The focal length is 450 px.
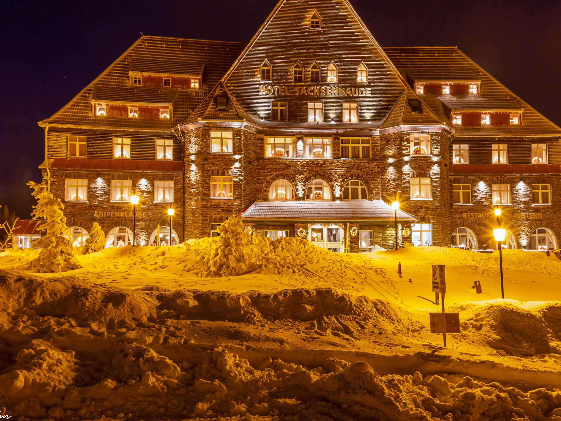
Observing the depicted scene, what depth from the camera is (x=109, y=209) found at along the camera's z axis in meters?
33.0

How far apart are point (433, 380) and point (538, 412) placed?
5.94 ft

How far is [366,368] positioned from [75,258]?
56.0 feet

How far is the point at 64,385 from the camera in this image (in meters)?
7.20

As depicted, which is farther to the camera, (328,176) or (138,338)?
(328,176)

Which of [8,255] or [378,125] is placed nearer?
[8,255]

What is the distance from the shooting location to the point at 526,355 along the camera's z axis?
10.7 m

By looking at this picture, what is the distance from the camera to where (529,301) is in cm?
1599

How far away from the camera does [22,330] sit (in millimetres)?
8276

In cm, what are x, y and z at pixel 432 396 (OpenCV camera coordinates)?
(271, 330, 802)

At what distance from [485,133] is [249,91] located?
18927 mm

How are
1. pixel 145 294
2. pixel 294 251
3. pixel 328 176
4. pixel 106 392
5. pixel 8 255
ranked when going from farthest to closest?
pixel 328 176 > pixel 8 255 > pixel 294 251 > pixel 145 294 > pixel 106 392

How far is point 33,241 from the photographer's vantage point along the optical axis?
29078 mm

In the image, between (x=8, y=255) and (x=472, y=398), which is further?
(x=8, y=255)

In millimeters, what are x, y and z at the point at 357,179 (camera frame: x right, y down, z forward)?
(5639, -2277, 32678)

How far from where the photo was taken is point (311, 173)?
32294 mm

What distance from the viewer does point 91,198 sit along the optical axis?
108ft

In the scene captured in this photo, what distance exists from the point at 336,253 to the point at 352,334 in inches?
515

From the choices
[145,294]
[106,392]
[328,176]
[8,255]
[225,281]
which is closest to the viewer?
[106,392]

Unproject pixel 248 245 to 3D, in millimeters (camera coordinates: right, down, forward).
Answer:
(-1425, 1523, 19925)

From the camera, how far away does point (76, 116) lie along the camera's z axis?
1309 inches

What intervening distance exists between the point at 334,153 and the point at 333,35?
9153 millimetres

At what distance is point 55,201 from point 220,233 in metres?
7.82
